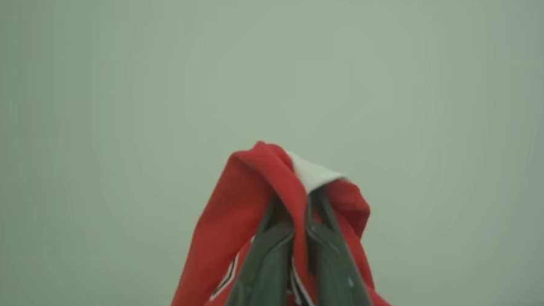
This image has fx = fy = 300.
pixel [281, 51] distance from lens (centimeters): 52.0
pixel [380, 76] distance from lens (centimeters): 54.6
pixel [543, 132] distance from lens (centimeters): 60.1
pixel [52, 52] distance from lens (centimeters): 46.9
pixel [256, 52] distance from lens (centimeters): 51.4
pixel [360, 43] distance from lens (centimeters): 53.7
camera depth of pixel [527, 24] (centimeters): 57.4
